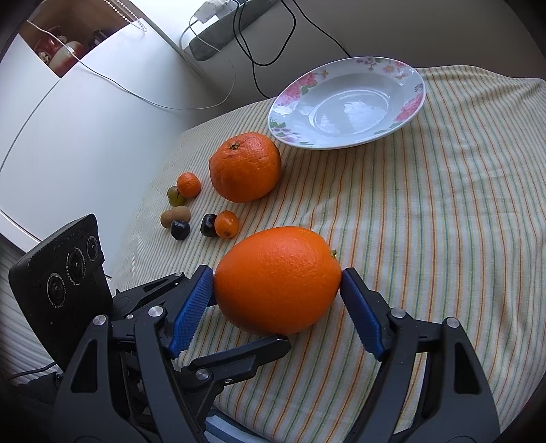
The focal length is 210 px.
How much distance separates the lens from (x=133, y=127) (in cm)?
39.8

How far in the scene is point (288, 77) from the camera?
46.3 cm

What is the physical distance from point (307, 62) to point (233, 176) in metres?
0.420

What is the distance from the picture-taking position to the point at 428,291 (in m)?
0.095

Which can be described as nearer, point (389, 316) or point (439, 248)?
point (389, 316)

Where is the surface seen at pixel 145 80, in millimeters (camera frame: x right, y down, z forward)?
(-341, -357, 391)

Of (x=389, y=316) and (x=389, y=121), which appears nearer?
(x=389, y=316)

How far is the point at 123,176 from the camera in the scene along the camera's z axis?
39.7 centimetres

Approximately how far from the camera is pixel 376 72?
0.189 meters

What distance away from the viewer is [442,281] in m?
0.093

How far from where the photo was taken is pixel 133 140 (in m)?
0.405

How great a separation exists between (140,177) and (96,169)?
121mm

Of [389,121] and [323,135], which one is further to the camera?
[323,135]

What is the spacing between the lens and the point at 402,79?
159 mm

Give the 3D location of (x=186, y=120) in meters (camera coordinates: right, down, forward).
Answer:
(-0.251, -0.271, 0.516)

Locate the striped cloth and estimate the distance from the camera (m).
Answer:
(426, 222), 0.116 m

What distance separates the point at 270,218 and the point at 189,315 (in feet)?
0.416

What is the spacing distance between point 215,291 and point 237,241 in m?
0.092
